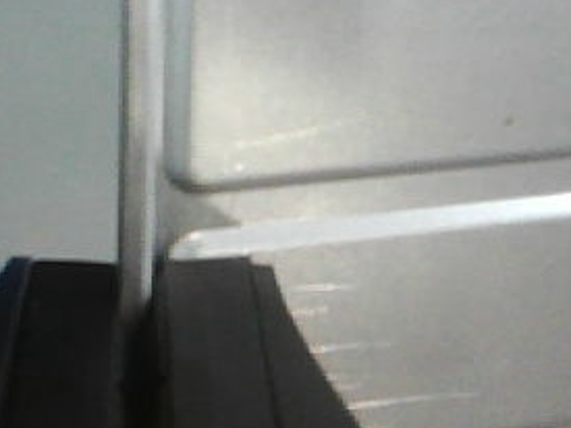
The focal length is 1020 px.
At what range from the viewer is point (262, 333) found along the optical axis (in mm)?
102

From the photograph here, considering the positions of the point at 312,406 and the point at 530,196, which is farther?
the point at 530,196

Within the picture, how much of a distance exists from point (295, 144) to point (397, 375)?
0.164 ft

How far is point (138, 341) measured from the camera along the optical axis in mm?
105

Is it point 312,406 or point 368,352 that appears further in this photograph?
point 368,352

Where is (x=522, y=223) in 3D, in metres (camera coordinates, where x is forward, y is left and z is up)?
(0.177, -0.038, -0.001)

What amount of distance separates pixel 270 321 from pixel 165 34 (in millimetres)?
48

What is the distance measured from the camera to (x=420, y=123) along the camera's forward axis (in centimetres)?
16.4

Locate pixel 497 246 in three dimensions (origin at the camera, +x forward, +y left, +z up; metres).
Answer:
(0.176, -0.034, -0.005)

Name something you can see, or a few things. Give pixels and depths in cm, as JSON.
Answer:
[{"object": "tray", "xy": [474, 36], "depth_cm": 15.9}]

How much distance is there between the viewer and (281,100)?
0.153 metres

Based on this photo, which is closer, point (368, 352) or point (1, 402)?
point (1, 402)

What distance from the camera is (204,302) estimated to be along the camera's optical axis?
0.105m

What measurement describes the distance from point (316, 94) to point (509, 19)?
0.032 meters

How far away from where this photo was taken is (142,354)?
10.5 cm

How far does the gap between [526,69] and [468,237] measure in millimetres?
28

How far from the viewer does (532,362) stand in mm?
193

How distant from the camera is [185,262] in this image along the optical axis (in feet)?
0.374
